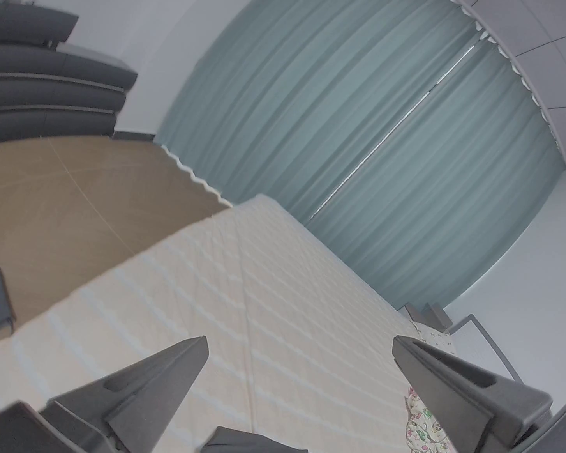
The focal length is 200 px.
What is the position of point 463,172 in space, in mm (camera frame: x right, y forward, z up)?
(1481, 1279, 483)

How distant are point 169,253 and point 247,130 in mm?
1422

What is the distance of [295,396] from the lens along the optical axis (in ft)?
1.169

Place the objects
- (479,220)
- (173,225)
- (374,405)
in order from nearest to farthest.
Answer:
(374,405)
(173,225)
(479,220)

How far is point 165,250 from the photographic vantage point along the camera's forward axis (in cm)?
44.7

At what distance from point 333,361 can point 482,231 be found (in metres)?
1.912

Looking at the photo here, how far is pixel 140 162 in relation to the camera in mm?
1386

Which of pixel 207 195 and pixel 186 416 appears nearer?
pixel 186 416

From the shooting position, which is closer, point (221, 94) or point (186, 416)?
point (186, 416)

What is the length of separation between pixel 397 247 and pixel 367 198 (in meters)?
0.518

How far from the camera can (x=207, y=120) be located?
161.9cm

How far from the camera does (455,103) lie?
3.757 feet

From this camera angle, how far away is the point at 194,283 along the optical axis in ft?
1.444

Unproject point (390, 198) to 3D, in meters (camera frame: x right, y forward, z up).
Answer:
(0.863, 1.496, 0.239)

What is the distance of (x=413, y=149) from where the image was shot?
4.414 feet

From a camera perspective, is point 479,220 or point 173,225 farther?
point 479,220

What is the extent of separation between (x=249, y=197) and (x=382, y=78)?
1446mm

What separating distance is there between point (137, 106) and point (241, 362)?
1.945 metres

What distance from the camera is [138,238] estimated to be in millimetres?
940

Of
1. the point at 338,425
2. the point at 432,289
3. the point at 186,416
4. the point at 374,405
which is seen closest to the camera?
the point at 186,416

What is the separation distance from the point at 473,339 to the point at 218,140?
2.784 m

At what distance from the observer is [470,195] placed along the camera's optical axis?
1.310 meters

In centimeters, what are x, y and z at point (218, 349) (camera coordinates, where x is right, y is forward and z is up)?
(-13.1, 35.1, -24.0)
